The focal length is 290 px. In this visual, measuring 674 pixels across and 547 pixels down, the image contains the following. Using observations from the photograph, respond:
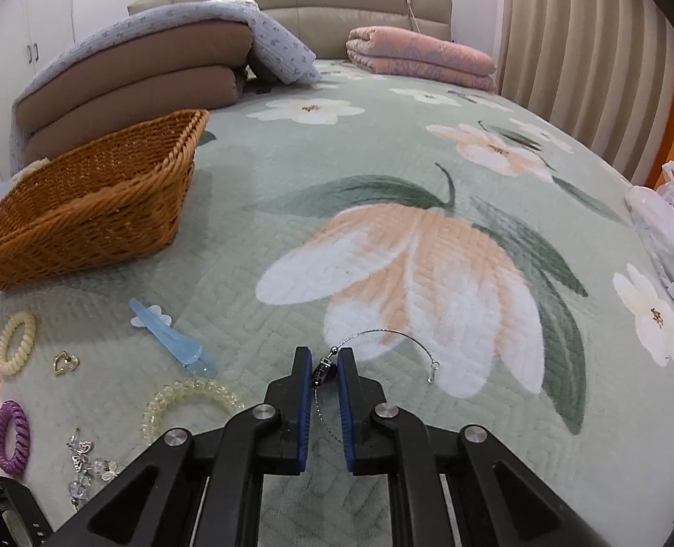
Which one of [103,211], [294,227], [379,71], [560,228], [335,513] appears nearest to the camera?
[335,513]

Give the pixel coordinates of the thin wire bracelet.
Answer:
(395, 333)

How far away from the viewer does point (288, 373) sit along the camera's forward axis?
12.5 centimetres

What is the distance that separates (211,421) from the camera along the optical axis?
0.106m

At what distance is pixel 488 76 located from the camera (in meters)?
0.953

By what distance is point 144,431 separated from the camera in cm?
9.6

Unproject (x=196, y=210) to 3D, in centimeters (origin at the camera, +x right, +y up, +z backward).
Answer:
(-11.5, 5.3, -21.4)

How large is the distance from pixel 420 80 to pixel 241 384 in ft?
3.866

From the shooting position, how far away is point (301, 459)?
6.0 centimetres

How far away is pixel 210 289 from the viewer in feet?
0.516

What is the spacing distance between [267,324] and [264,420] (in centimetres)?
7.7

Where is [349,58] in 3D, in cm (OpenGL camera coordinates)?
(7.9, 112.4, -119.8)

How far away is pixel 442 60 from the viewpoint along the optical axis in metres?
0.888

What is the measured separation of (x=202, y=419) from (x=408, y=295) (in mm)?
124

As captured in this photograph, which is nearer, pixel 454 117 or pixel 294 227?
pixel 294 227

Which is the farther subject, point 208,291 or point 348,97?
point 348,97

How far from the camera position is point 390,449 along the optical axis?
2.51 inches

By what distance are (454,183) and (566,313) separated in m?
0.163
